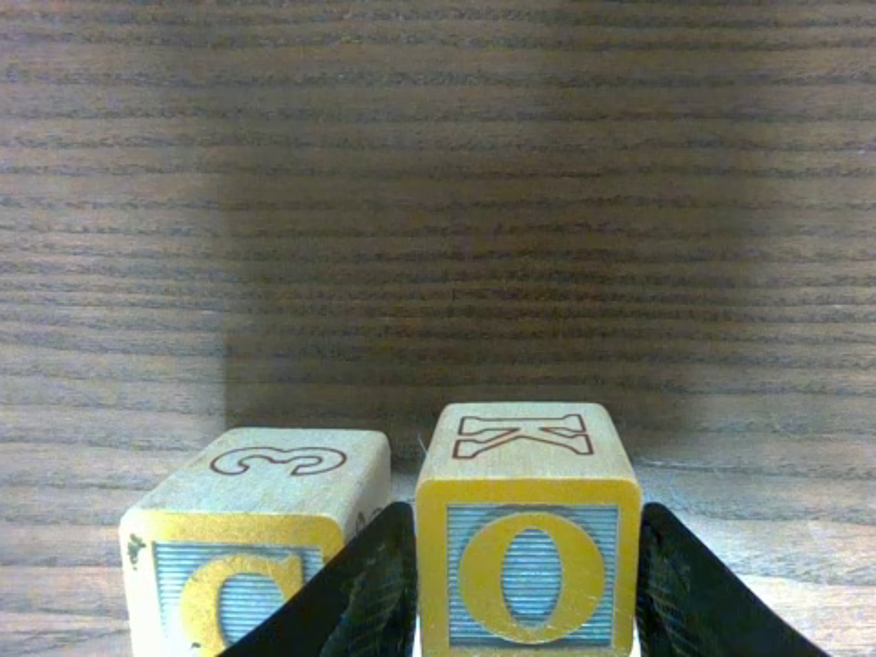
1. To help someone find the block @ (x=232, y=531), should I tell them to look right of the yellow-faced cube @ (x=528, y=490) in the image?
no
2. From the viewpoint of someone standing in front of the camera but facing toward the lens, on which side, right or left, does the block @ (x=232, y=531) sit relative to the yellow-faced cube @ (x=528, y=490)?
right
